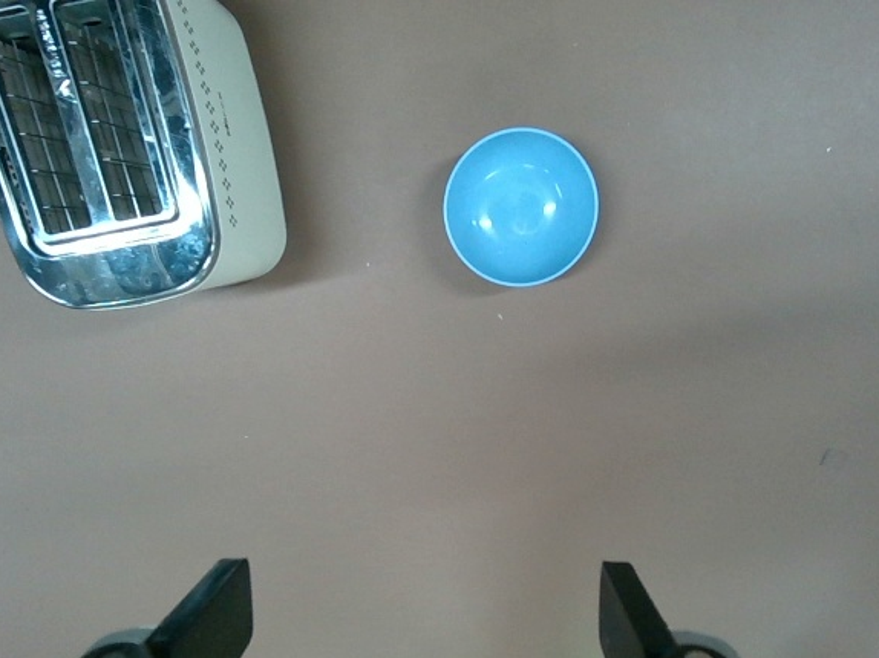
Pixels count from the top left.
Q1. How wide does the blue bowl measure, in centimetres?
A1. 13.8 cm.

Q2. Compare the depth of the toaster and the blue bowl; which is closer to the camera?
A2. The toaster.

